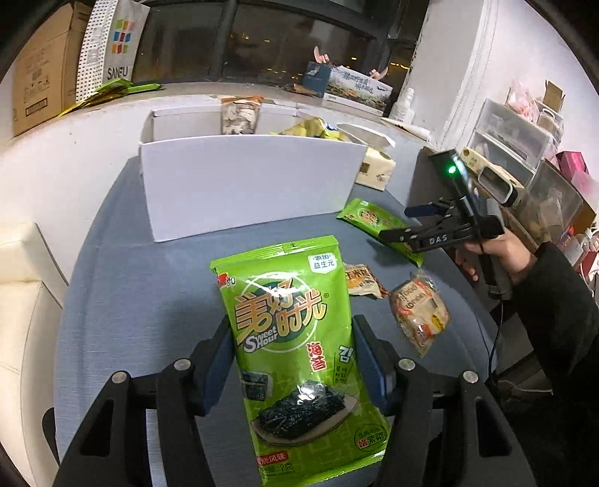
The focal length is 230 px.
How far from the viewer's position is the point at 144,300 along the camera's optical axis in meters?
0.18

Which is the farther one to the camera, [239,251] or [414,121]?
[414,121]

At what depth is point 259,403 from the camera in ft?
0.29

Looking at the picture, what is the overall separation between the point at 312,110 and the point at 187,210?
0.40 m

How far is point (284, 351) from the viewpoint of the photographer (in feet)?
0.31

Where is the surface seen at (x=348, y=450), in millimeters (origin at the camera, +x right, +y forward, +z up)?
(25, 79, -90)

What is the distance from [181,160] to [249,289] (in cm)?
15.7

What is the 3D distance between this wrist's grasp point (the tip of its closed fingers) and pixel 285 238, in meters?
0.16

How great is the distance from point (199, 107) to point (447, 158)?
36.9 centimetres

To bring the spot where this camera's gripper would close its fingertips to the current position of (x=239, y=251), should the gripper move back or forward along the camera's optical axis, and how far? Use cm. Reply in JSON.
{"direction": "forward", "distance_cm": 12.0}

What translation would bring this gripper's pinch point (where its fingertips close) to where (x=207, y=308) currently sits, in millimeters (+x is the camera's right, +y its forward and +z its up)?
(-79, 63, -10)

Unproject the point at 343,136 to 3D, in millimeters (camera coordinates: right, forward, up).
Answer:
(67, 282, 170)

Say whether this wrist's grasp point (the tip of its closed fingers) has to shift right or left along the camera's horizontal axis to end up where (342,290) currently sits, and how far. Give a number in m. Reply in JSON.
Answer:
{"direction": "right", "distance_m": 0.022}

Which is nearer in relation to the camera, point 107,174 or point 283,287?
point 283,287

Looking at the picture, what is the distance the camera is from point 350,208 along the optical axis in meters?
0.35

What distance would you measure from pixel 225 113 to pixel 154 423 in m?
0.41

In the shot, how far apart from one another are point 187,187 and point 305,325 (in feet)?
0.60

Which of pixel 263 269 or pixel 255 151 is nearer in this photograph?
pixel 263 269

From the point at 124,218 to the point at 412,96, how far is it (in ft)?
3.25

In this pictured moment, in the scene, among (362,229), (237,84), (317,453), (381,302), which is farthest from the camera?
(237,84)

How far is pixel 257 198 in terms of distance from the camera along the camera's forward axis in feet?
0.85

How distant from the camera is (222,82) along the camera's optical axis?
65.8 cm

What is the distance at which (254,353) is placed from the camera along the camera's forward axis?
0.09 metres

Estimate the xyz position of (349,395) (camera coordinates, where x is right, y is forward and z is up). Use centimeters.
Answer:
(2.6, 9.3, -6.4)

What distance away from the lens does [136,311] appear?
0.17 m

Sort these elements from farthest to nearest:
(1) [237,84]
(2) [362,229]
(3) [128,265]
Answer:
(1) [237,84] → (2) [362,229] → (3) [128,265]

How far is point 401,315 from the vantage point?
0.22 meters
